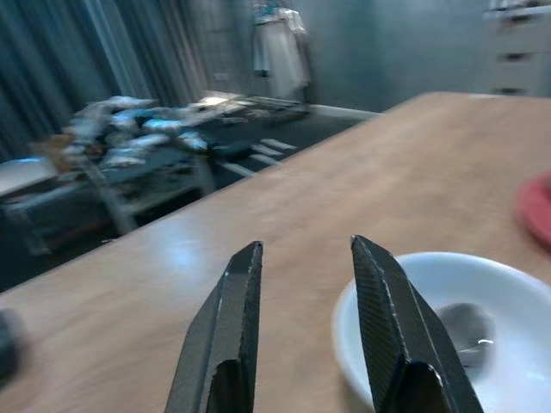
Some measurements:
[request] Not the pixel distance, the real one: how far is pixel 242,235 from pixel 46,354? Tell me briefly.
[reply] Best guess: 9.1 in.
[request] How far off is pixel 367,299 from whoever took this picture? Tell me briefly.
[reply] Approximately 3.4 in.
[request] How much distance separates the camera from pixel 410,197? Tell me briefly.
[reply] Looks like 18.1 in.
